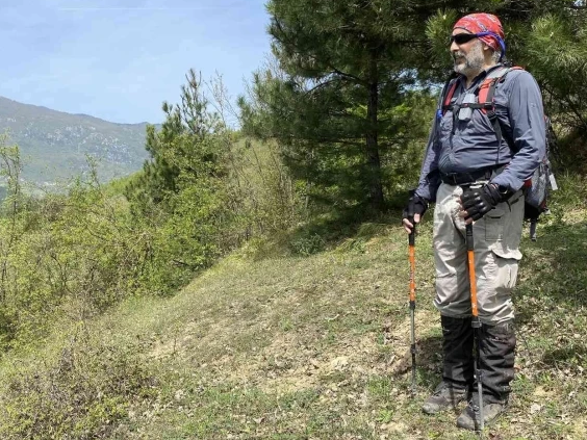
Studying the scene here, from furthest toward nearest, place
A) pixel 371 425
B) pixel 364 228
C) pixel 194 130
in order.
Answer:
pixel 194 130
pixel 364 228
pixel 371 425

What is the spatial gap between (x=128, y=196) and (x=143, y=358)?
38.6ft

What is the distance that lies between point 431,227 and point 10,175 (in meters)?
11.6

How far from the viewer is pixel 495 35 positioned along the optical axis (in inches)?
116

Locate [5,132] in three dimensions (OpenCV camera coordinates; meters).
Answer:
(-8.48, -2.58, 13.68)

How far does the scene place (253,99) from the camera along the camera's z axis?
11.3 metres

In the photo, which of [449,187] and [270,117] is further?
[270,117]

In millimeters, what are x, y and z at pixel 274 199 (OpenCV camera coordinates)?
(-589, -629, 14464)

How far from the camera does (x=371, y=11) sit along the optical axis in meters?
7.82

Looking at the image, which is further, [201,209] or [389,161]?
[201,209]

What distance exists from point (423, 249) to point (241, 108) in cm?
561

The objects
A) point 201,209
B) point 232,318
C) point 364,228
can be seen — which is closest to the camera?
point 232,318

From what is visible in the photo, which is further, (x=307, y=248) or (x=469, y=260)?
(x=307, y=248)

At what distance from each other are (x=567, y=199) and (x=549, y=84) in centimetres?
190

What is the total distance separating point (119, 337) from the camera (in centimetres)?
595

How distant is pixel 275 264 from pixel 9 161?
8.71 meters

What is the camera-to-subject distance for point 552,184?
303cm

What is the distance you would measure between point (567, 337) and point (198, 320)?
17.5 feet

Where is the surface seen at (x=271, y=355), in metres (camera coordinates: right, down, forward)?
(-0.26, 1.54, 5.52)

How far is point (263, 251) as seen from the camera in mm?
12584

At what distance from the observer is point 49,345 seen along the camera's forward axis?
627 cm

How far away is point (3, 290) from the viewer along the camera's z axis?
42.0ft

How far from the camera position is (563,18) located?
6165 mm
